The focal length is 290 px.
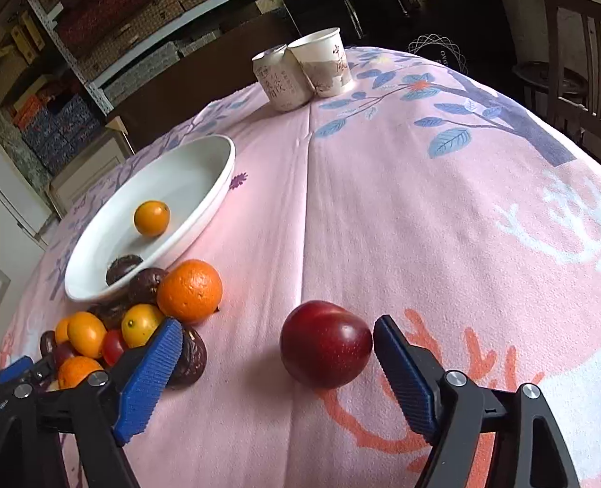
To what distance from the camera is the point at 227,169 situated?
0.244 meters

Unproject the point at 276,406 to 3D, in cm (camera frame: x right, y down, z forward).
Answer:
(-1.1, 8.0, 12.7)

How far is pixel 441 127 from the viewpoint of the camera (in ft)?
0.666

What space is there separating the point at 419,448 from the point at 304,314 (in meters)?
0.077

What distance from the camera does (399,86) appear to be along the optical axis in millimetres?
278

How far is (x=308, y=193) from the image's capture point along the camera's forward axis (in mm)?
230

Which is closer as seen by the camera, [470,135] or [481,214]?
[481,214]

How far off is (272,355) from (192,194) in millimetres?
226

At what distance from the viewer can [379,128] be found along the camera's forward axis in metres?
0.244

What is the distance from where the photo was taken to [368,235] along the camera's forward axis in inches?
6.86

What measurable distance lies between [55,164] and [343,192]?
173.2cm

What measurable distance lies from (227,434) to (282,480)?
0.130 ft

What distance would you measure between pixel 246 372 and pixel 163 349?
68mm

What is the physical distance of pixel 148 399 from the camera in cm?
7.1

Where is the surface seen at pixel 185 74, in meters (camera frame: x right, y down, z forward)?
(-0.456, -0.695, 0.973)

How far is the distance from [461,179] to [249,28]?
1104 mm

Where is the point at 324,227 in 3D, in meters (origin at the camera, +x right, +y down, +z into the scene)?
(0.016, -0.011, 0.196)

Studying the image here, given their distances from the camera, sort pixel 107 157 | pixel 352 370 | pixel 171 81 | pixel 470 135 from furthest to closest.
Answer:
pixel 107 157 > pixel 171 81 > pixel 470 135 > pixel 352 370

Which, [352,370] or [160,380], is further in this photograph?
[352,370]

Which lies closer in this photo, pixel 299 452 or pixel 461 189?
pixel 299 452

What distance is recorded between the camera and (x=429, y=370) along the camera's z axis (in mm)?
77

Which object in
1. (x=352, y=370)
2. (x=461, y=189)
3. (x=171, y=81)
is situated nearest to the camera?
(x=352, y=370)

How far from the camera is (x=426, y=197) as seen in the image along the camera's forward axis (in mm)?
171
